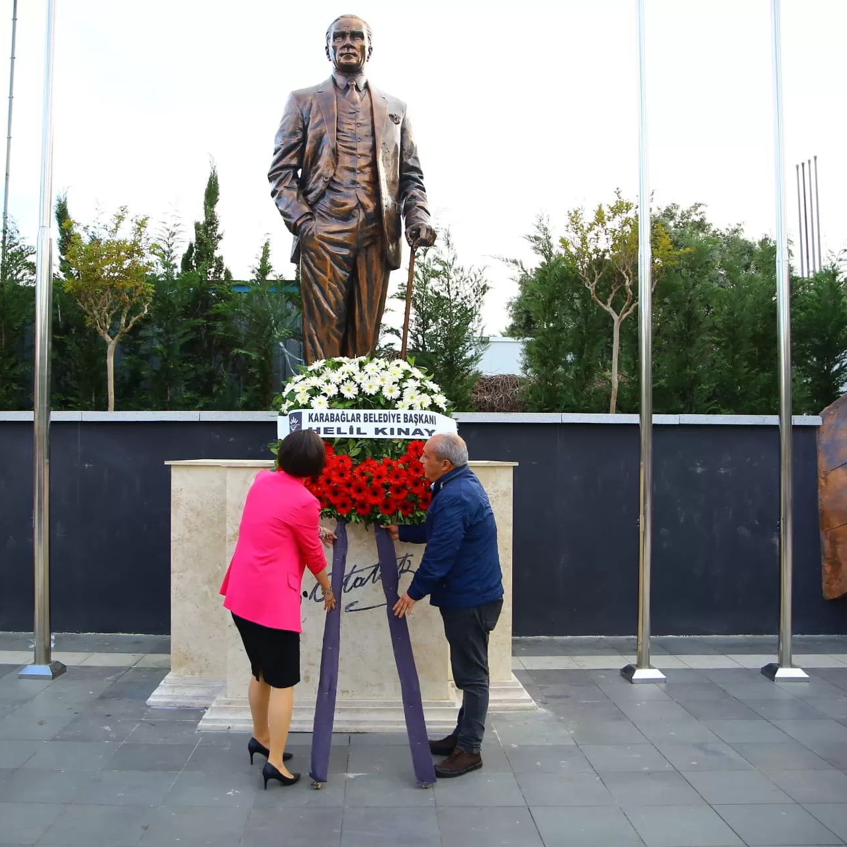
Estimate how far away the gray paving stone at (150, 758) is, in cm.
379.3
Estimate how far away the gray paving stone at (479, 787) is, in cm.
344.5
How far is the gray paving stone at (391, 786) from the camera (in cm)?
342.6
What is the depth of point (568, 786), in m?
3.471
